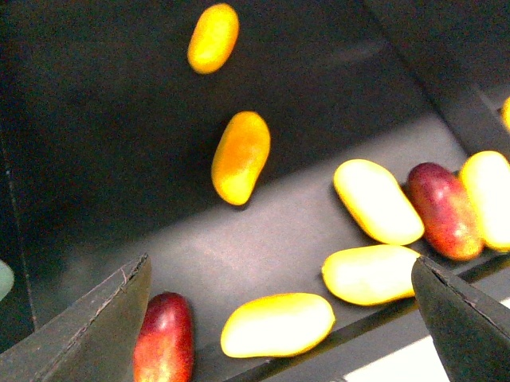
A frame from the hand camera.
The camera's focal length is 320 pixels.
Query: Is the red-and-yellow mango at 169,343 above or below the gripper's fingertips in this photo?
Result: Below.
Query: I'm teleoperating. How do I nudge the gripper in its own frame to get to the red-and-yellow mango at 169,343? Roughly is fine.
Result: Left by 0.09 m / down by 0.19 m / forward by 0.10 m.
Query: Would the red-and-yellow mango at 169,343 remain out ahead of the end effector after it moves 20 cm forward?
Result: Nope.
